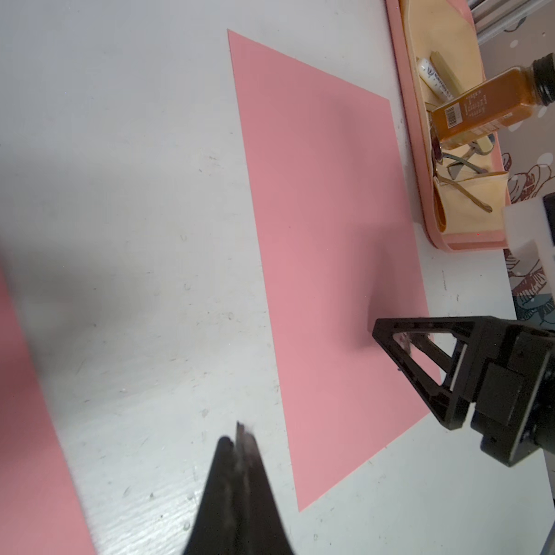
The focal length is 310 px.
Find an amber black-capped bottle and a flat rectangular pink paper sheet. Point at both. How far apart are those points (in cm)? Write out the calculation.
Amber black-capped bottle: at (487, 106), depth ≈ 32.6 cm
Flat rectangular pink paper sheet: at (320, 241), depth ≈ 23.6 cm
Difference across the image ≈ 24.5 cm
Depth difference = 32.6 − 23.6 = 9.0 cm
Distance = √(difference across the image² + depth difference²) = √(24.5² + 9.0²) = 26.1 cm
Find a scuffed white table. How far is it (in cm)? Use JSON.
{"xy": [128, 193], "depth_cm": 15.7}
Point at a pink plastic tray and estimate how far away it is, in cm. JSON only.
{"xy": [464, 243], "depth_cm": 35.9}
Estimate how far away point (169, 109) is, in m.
0.178
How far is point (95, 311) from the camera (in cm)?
14.1
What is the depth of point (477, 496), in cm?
32.0
